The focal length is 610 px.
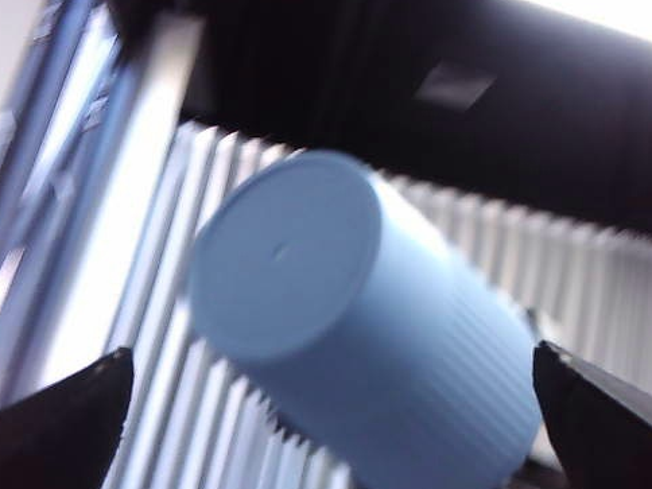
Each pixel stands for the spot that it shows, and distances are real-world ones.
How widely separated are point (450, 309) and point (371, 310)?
0.099 feet

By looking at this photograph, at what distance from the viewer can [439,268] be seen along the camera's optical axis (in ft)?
0.605

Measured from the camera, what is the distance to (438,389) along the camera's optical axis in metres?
0.172

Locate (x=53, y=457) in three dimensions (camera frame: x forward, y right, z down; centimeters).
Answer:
(10.0, -4.4, 3.4)

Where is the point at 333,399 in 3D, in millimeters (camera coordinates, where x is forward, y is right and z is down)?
(173, 2, 44)

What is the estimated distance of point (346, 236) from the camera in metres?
0.170

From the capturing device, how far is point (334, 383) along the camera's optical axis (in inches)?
6.67

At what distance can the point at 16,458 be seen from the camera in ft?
0.297

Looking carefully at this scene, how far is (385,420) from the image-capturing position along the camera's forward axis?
175mm

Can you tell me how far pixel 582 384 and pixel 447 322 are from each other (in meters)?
0.068

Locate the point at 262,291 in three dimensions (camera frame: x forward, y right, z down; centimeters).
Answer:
(17.8, -1.9, 1.4)

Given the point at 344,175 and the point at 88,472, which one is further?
the point at 344,175

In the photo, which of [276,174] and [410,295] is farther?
[276,174]

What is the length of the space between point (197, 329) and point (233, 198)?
4.5 centimetres

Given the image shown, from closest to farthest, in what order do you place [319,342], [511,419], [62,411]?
[62,411] → [319,342] → [511,419]

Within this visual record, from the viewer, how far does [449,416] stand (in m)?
0.175

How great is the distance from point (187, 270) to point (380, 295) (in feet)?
0.231

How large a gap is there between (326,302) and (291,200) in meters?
0.040

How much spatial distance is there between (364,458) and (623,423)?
0.343 ft

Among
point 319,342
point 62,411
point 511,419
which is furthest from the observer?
point 511,419

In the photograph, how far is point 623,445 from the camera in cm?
9.9

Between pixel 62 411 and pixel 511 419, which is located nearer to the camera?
pixel 62 411

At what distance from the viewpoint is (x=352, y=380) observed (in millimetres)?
168
